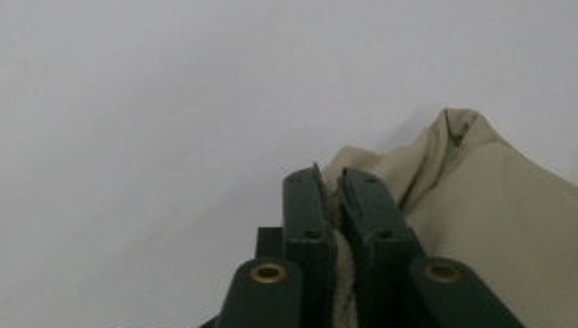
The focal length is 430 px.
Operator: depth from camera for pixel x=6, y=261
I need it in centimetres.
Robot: Depth: 16.7 cm.
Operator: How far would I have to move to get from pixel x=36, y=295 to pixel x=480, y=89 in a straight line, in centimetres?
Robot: Close to 20.6 cm.
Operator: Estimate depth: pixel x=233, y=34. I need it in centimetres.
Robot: Roughly 21.7 cm.
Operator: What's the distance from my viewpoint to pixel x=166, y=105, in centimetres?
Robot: Maybe 19.9 cm.
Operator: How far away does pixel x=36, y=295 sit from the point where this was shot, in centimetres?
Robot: Roughly 16.1 cm.
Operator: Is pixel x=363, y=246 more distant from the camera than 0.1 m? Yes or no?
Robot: No.
